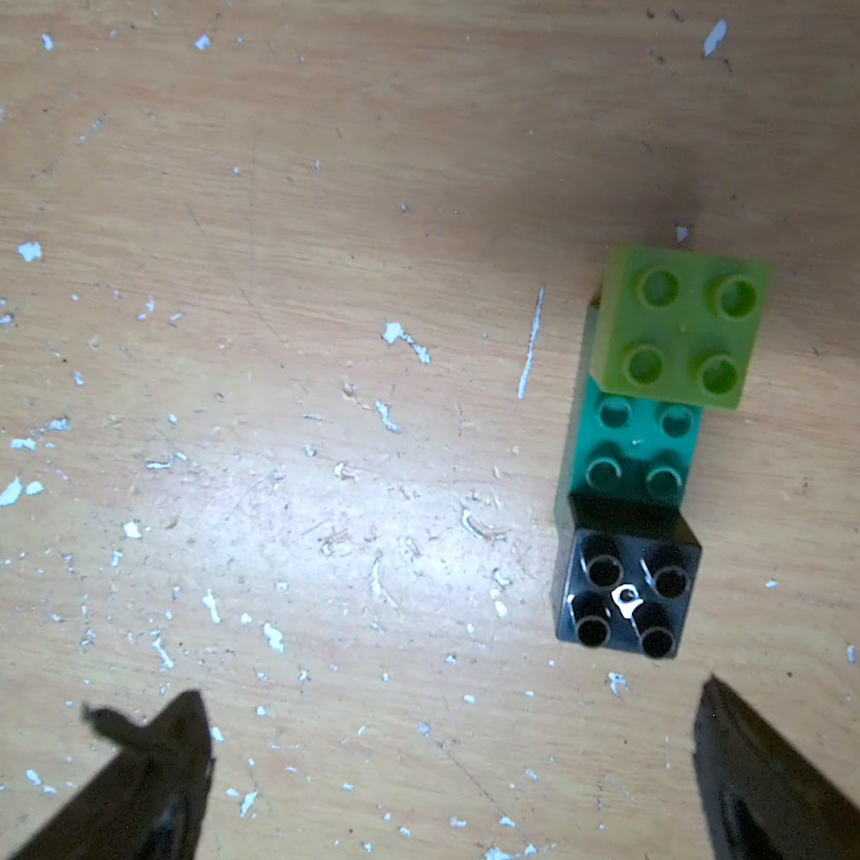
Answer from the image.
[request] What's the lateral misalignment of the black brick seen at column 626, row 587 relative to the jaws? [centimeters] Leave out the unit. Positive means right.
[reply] 4.6
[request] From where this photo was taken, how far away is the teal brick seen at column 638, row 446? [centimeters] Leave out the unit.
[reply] 14.8
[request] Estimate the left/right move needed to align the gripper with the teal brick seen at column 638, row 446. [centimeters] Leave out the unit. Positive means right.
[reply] 5.2
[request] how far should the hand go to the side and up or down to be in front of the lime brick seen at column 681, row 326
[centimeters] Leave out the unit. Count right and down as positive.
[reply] (5.2, -4.7)
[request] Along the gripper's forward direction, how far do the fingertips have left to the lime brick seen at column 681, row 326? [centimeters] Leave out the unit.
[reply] 5.4
